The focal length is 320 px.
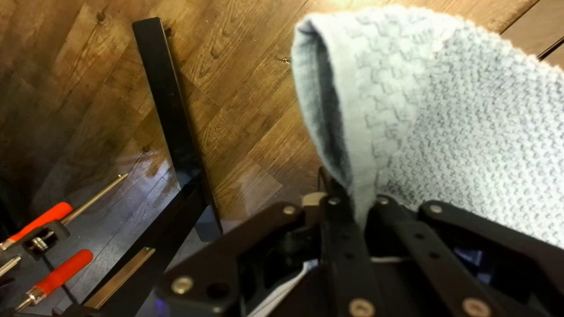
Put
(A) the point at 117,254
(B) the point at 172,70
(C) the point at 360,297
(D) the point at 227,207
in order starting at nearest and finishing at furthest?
(C) the point at 360,297, (B) the point at 172,70, (D) the point at 227,207, (A) the point at 117,254

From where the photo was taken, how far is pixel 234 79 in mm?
887

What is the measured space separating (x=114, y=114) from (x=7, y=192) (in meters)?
0.573

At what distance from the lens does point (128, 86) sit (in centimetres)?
94.6

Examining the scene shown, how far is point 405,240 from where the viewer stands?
0.096m

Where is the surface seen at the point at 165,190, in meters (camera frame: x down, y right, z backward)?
(0.104, -0.389, -1.067)

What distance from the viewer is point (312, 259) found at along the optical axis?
0.415 ft

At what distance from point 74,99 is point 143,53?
13.62 inches

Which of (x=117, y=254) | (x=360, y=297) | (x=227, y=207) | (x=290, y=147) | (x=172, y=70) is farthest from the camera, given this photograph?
(x=117, y=254)

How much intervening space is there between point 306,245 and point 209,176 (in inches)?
36.21

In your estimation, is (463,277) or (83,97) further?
(83,97)

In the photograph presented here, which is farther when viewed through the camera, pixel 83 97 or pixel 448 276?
pixel 83 97

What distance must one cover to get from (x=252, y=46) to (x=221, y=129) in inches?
9.94

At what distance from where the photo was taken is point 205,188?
0.949 m

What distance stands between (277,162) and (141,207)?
0.513 metres

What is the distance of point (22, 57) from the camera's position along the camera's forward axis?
3.151 feet

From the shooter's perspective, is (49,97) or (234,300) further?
(49,97)

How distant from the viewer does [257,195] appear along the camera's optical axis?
1012 mm

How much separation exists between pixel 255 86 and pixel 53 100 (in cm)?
64.4

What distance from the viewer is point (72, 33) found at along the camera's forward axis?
911 millimetres

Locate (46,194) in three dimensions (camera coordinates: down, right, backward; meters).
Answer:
(0.128, -0.849, -1.155)

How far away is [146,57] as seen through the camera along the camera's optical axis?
818 mm

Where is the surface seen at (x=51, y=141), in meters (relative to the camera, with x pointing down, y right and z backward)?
(-0.056, -0.763, -1.065)
